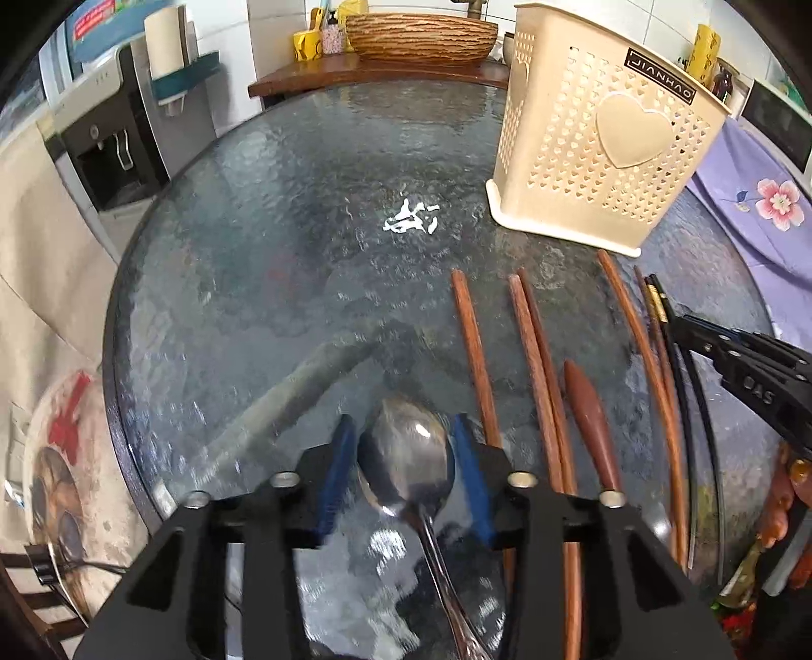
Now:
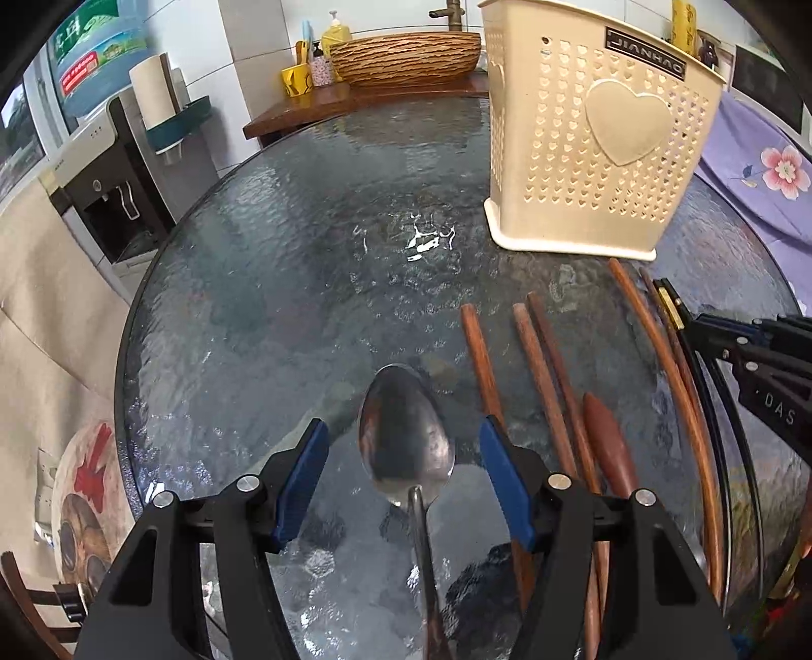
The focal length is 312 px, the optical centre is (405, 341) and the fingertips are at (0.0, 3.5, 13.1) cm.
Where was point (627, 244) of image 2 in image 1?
[614, 239]
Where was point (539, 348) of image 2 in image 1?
[529, 317]
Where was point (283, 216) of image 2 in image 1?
[289, 173]
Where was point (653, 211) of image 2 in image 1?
[643, 213]
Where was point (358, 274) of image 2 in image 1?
[362, 233]
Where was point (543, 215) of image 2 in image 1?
[543, 201]
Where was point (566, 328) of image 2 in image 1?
[551, 303]
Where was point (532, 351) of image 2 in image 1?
[522, 318]
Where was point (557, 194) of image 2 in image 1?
[557, 184]
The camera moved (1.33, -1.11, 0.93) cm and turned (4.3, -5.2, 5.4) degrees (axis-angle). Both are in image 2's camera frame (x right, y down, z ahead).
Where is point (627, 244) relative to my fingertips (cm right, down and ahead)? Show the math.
In image 1: (614, 239)
Lens distortion: too large to triangulate
Estimated depth ≈ 17.0 cm
Right of the camera ≈ 15.5 cm
Down from the camera ≈ -6.8 cm
From the fingertips = (right, down, depth) - fingertips = (15.5, -6.8, 17.0) - (0.0, 3.5, 13.1) = (15.5, -10.3, 3.9) cm
Is that point where the fingertips would close? no
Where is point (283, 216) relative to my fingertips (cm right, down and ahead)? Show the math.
In image 1: (289, 173)
Lens distortion: too large to triangulate
Estimated depth ≈ 24.2 cm
Right of the camera ≈ -10.7 cm
Down from the camera ≈ -11.0 cm
From the fingertips = (right, down, depth) - fingertips = (-10.7, -11.0, 24.2) - (0.0, 3.5, 13.1) = (-10.7, -14.5, 11.1) cm
Is that point where the fingertips would close? no
